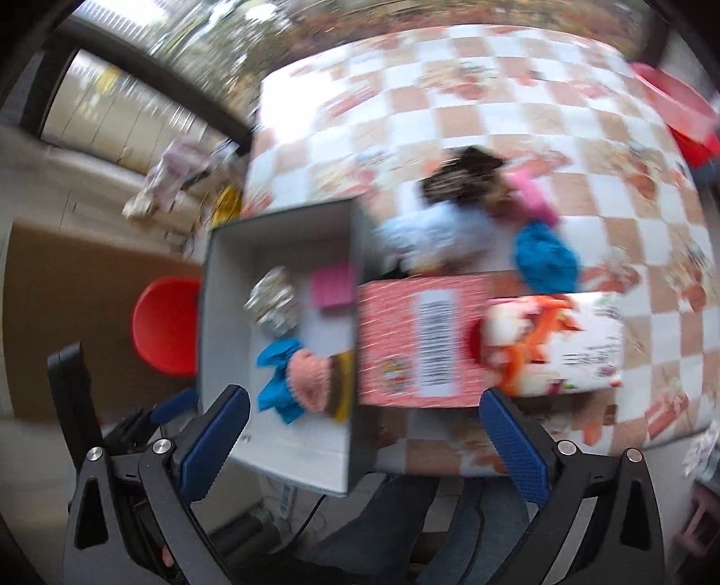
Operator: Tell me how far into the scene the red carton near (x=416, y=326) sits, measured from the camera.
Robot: About 16.0 cm from the camera.
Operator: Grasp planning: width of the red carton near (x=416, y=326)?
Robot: About 6.7 cm, judging by the image.
